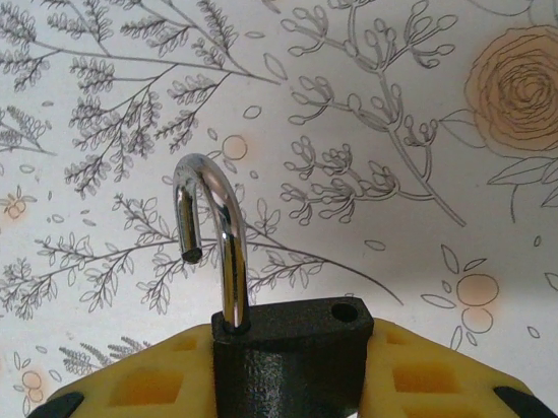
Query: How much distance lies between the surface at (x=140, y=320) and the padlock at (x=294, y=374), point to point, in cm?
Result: Around 9.6 cm, point to point.
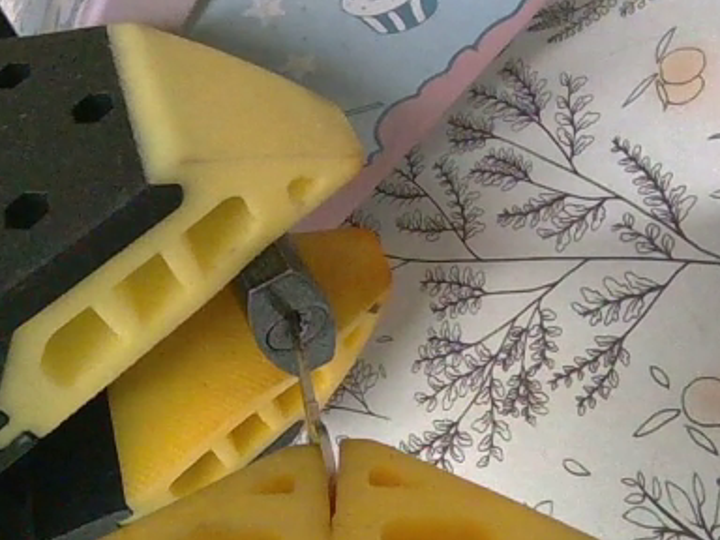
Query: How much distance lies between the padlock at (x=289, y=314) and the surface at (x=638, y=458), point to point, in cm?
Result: Around 7.1 cm, point to point.
